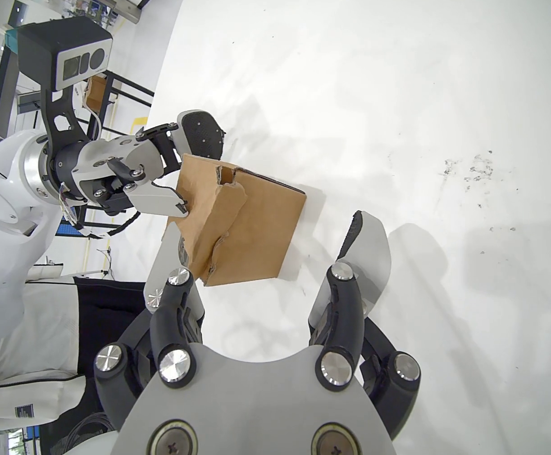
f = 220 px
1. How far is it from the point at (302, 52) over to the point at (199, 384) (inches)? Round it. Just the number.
10
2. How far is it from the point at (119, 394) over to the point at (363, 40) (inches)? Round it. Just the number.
10
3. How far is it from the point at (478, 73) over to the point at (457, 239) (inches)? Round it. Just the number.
4
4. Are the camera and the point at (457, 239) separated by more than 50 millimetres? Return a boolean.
true
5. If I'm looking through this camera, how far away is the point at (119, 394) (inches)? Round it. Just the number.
2
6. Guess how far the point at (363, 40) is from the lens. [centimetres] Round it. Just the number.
17
